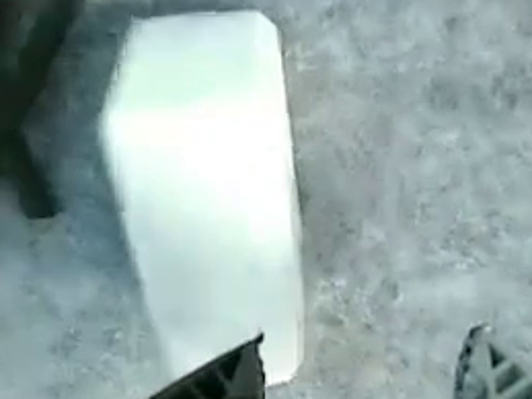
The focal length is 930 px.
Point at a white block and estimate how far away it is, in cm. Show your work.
Location: (202, 184)
Edge pixels: (119, 210), (296, 191)
Size in the image = sqrt((296 - 119)^2 + (210 - 191)^2) = 178 px
True size: about 3.0 cm
Depth = focal length * true size / size in the image = 930 * 3.0 / 178 = 15.7 cm
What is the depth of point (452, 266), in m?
0.186
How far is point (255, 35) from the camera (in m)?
0.154
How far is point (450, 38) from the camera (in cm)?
16.7
